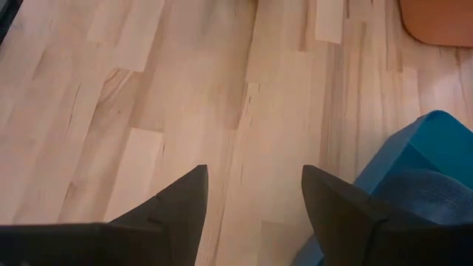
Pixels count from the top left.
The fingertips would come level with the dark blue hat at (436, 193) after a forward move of 11.7 cm.
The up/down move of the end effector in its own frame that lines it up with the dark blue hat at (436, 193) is 9.1 cm down.
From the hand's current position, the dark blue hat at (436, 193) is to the right.
